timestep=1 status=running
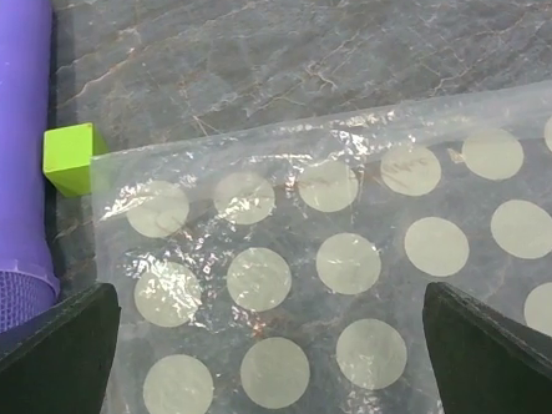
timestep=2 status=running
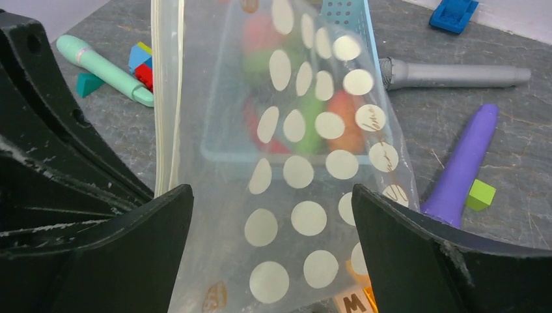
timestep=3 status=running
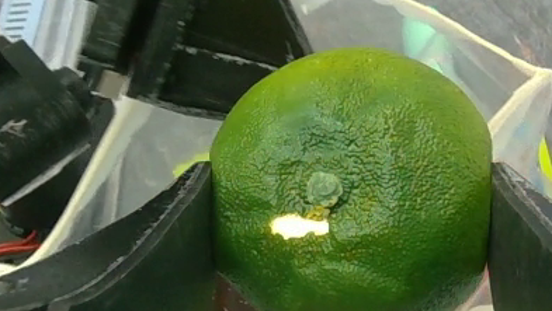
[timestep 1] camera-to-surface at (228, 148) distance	28.0 cm.
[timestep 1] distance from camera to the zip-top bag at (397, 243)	24.9 cm.
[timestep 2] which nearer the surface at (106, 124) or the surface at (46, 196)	The surface at (46, 196).
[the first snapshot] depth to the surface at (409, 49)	30.2 cm.
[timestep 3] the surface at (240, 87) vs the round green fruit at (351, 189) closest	The round green fruit at (351, 189).
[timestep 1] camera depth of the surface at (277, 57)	30.6 cm.
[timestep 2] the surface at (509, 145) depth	38.0 cm.
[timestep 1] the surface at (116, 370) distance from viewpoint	23.0 cm.
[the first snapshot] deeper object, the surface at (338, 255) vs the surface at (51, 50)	The surface at (51, 50).
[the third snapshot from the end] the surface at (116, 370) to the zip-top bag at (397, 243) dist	13.8 cm.
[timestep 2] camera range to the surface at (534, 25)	47.3 cm.
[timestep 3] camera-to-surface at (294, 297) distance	12.4 cm.
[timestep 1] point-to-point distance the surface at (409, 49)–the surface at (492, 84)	4.9 cm.
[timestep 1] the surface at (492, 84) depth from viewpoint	28.7 cm.
